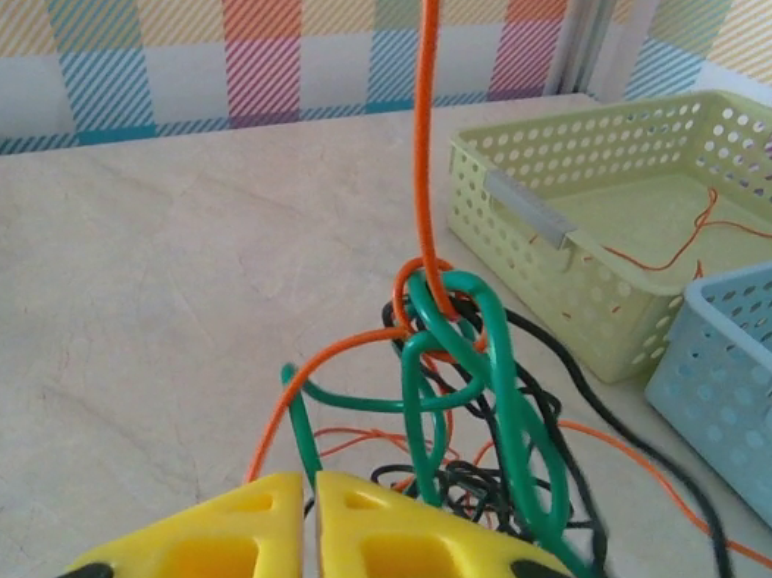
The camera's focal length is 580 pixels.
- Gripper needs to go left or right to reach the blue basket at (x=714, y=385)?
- right
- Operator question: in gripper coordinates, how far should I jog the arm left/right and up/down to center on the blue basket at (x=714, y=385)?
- right by 205mm, down by 99mm
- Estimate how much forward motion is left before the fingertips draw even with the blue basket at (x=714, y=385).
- approximately 169mm
